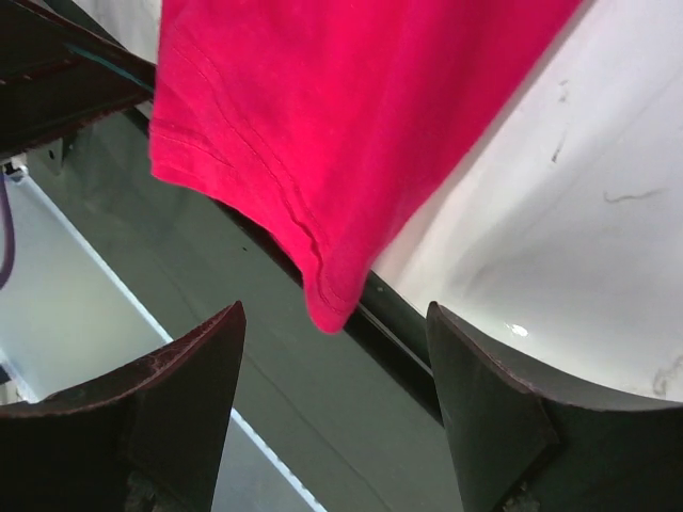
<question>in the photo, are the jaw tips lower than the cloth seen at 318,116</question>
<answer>yes</answer>
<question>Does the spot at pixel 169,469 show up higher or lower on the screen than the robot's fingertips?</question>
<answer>lower</answer>
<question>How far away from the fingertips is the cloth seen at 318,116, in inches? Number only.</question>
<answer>2.9</answer>
